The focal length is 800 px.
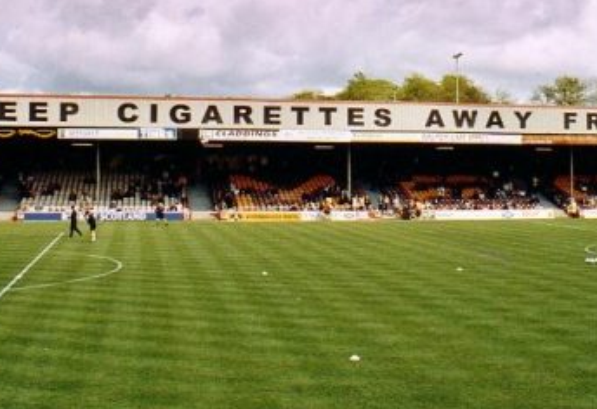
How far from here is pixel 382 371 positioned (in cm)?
1360

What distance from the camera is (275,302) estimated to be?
20657mm

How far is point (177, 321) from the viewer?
18.3 meters

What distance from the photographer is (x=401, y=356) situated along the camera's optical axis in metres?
14.7

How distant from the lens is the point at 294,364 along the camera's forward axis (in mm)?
14187

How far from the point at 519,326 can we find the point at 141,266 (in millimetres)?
15474

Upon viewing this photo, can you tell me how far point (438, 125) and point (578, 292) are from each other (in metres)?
41.7

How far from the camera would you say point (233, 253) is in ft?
108

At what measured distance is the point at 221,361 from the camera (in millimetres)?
14507

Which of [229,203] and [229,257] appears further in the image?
[229,203]

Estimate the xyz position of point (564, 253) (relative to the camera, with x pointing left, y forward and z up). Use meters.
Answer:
(-10.88, 32.17, -2.03)

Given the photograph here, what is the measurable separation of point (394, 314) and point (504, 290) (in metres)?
5.04

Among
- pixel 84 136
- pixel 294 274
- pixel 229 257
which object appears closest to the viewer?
pixel 294 274

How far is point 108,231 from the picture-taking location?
45923mm

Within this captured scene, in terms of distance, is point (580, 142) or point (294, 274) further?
point (580, 142)

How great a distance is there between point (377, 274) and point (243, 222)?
97.0ft

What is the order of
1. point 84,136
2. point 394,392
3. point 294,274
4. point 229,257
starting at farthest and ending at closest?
point 84,136, point 229,257, point 294,274, point 394,392

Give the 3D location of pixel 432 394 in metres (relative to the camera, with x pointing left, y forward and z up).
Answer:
(-2.06, 12.23, -2.91)

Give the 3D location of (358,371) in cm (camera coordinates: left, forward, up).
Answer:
(-102, 1362, -283)

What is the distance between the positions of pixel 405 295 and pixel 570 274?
7040 mm

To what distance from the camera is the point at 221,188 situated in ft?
206

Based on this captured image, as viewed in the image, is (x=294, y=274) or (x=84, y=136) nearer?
(x=294, y=274)

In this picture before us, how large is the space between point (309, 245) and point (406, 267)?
9.42 meters
